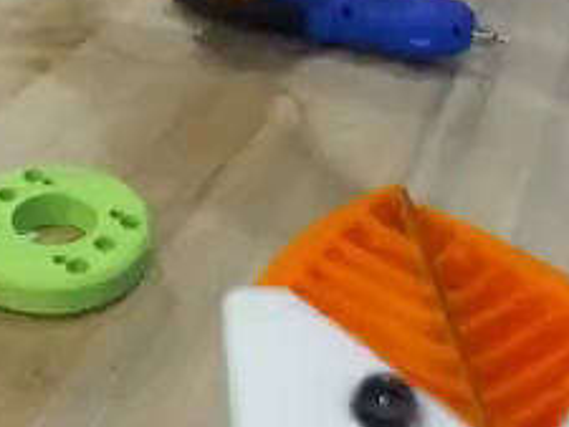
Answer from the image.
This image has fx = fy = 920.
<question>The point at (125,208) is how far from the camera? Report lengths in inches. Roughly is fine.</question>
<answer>16 inches</answer>
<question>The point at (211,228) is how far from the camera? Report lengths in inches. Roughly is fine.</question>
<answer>18 inches</answer>
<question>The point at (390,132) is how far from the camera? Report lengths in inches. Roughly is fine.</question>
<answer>21 inches</answer>
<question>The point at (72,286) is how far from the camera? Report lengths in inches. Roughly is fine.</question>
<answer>15 inches</answer>
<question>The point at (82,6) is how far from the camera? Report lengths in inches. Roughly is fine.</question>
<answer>24 inches</answer>
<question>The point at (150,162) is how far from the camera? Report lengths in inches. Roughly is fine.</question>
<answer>19 inches</answer>
